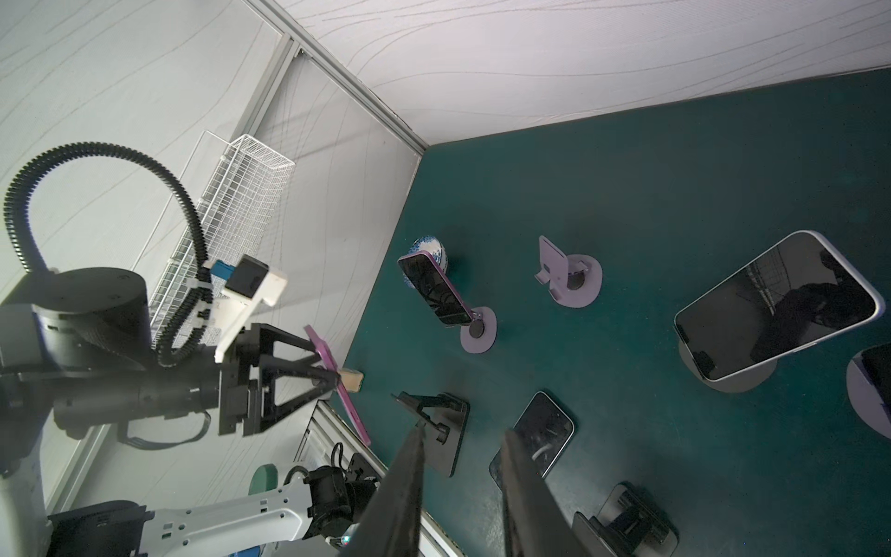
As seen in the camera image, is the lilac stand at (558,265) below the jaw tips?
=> No.
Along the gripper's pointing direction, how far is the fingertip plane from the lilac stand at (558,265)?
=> 34.1cm ahead.
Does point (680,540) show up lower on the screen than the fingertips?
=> Yes.
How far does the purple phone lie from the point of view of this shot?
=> Roughly 50.5cm.
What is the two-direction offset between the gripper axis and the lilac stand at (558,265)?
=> You'd move 14.2cm right and 10.4cm down.
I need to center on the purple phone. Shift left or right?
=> Left for the purple phone.
